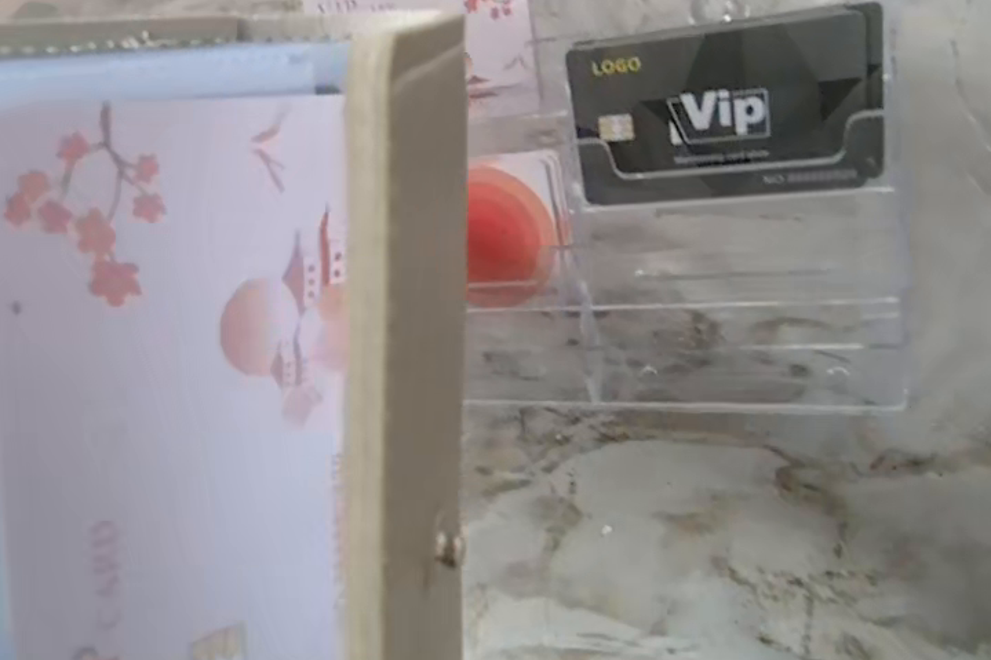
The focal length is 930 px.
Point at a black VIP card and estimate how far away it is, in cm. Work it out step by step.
Pixel: (736, 110)
Endpoints: (723, 25), (738, 196)
Size in pixels = sqrt((738 - 723)**2 + (196 - 25)**2) = 172 px
Physical size ~ 5.4 cm
Distance from the camera = focal length * physical size / size in pixels = 930 * 5.4 / 172 = 29.2 cm
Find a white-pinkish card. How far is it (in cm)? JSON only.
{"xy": [157, 225], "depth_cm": 10.8}
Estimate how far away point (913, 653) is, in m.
0.262
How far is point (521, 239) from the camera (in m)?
0.329
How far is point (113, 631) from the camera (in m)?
0.113
